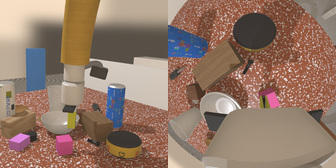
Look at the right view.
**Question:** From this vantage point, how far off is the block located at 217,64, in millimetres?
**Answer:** Approx. 128 millimetres

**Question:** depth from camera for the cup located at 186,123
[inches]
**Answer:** Approx. 5.5 inches

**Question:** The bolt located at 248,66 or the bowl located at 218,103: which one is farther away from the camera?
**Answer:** The bowl

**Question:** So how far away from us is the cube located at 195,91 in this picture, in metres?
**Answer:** Approx. 0.161 metres

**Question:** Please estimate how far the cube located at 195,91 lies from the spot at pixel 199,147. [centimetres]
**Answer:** Approx. 37.5 centimetres

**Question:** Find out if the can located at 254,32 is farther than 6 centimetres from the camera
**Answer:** Yes

